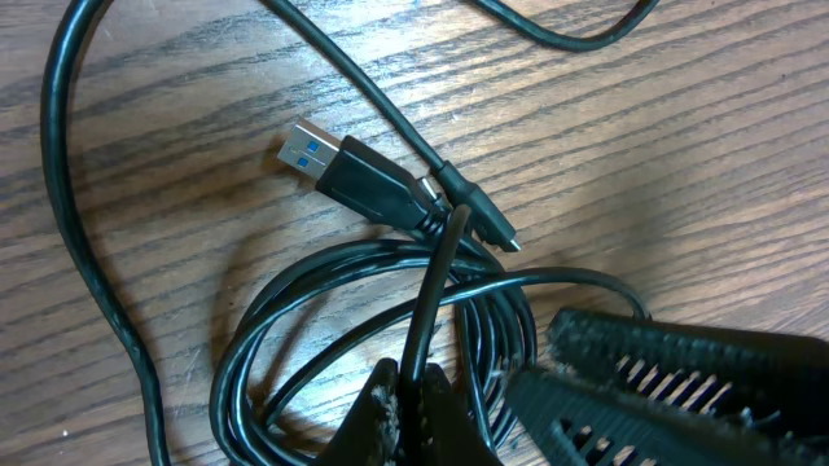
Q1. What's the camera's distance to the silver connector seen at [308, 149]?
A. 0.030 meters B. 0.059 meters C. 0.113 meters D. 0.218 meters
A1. C

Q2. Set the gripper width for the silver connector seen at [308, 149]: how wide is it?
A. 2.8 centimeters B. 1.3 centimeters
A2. B

